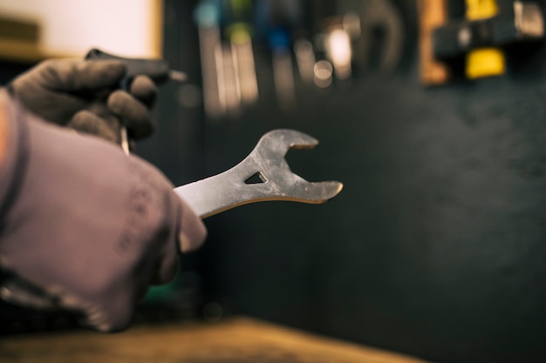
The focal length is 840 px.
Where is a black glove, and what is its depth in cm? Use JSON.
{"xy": [87, 97], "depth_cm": 74.5}
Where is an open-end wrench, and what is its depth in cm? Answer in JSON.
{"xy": [267, 172], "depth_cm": 65.3}
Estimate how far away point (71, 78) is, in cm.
71.1
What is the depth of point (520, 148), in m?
0.784
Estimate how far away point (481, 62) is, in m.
0.802
